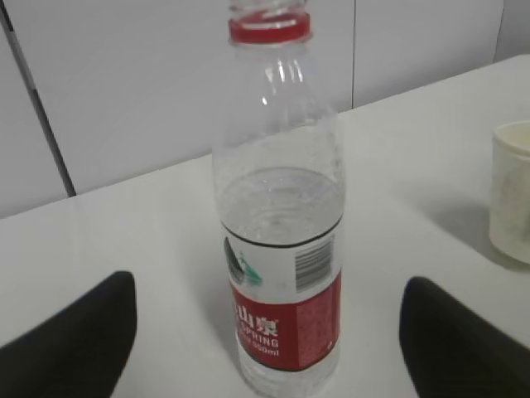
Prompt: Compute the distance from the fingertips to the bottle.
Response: About 6.0 centimetres.

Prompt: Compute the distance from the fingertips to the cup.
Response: About 23.8 centimetres.

